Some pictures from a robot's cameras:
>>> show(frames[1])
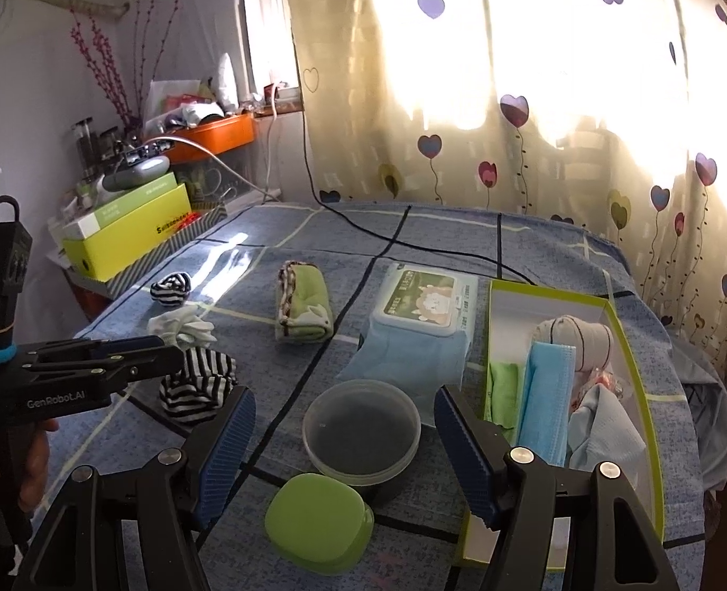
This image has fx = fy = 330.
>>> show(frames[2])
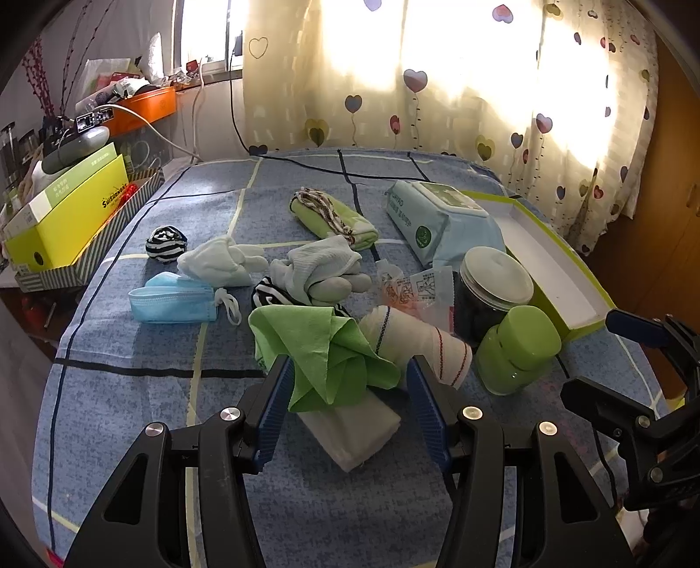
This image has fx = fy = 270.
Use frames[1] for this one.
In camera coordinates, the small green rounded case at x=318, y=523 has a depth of 130 millimeters.
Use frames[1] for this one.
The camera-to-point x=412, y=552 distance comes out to 156 millimeters.
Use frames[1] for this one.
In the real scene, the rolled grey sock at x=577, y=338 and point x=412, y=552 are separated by 215 millimeters, point to point.
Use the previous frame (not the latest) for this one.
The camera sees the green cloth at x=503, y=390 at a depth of 242 millimeters.
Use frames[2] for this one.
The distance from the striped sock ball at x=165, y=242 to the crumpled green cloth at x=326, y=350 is 228 millimeters.
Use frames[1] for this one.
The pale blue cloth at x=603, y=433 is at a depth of 158 millimeters.
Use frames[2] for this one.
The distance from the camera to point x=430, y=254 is 270 millimeters.
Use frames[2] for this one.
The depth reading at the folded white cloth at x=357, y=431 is 146 millimeters.
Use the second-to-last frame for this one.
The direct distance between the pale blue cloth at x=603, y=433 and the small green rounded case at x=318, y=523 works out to 186 millimeters.
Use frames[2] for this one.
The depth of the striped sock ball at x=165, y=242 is 240 millimeters.
